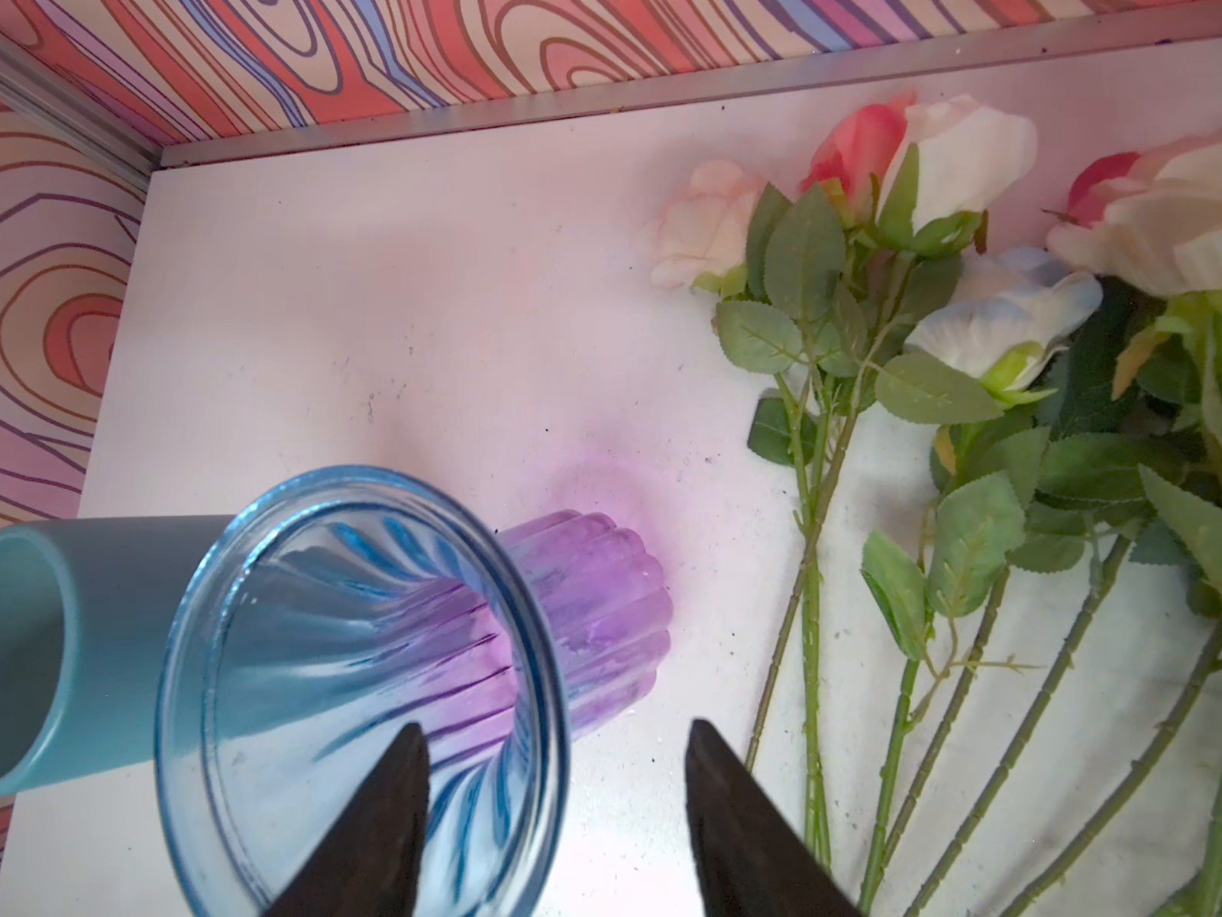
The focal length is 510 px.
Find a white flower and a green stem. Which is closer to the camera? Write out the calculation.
White flower: pixel (706, 221), depth: about 27.2 cm
Green stem: pixel (1123, 542), depth: about 21.8 cm
Depths: 21.8 < 27.2
Closer to the camera: green stem
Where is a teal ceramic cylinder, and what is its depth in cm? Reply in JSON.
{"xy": [64, 597], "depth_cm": 14.2}
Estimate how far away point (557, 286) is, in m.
0.35
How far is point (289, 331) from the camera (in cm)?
42.3
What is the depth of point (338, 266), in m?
0.42
